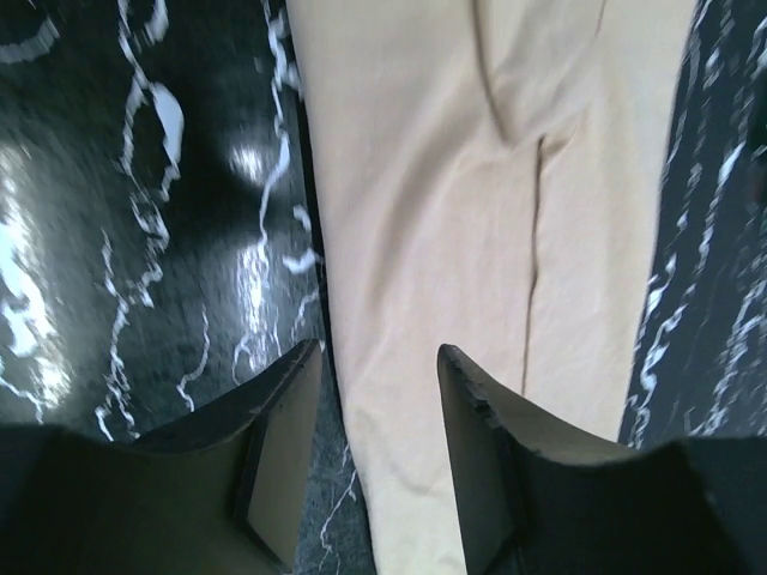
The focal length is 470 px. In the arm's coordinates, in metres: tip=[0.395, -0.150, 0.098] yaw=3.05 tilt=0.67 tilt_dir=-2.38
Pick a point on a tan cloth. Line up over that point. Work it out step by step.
Tan cloth: pixel (488, 132)
Going straight down, the gripper lands at: (297, 273)
Gap right in the picture: about 0.097 m
Gap up in the picture: about 0.061 m
Picture right, in the arm's axes = (cos(yaw), sin(yaw)) = (cos(3.05), sin(3.05)) = (-0.996, 0.091)
Picture up, in the arm's axes = (-sin(yaw), cos(yaw)) = (-0.091, -0.996)
Move = gap right * picture right + gap up * picture up = 0.097 * (-0.996, 0.091) + 0.061 * (-0.091, -0.996) = (-0.102, -0.052) m
New position = tip + move = (0.395, -0.150) + (-0.102, -0.052) = (0.293, -0.202) m
Length of the move = sqrt((-0.102)^2 + (-0.052)^2) = 0.114 m
Lined up before the move (within 0.02 m)? 0.114 >= 0.02, so no
